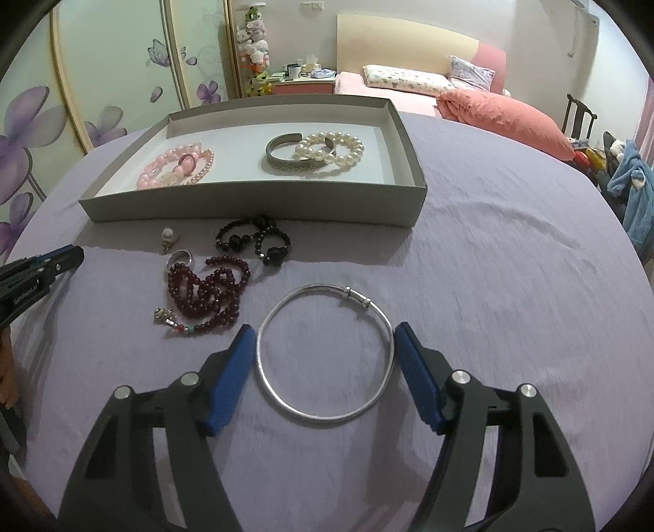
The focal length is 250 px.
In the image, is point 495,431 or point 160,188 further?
point 160,188

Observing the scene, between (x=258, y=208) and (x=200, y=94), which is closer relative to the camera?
(x=258, y=208)

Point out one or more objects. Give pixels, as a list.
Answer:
- silver ring (180, 258)
- silver bangle (325, 354)

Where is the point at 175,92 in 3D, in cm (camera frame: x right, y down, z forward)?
(-88.3, -102.4, 100.8)

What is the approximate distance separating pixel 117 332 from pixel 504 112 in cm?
133.6

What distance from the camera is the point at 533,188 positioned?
21.3 cm

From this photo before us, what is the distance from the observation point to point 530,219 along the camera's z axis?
178mm

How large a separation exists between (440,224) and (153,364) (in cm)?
20.8

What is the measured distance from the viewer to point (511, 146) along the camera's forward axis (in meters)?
0.283

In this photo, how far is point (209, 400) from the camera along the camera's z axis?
66mm

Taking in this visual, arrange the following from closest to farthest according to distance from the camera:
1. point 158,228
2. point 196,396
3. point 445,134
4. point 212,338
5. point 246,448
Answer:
point 196,396 < point 246,448 < point 212,338 < point 158,228 < point 445,134

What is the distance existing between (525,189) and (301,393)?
0.974 feet

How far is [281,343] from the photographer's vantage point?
0.120 metres

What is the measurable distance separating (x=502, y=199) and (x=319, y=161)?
177 millimetres

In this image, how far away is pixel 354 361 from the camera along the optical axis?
0.374ft

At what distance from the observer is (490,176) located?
0.707ft

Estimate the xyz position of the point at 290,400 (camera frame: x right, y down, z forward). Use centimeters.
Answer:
(-1.6, 6.1, 10.3)

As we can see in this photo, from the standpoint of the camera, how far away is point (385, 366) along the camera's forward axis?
112mm
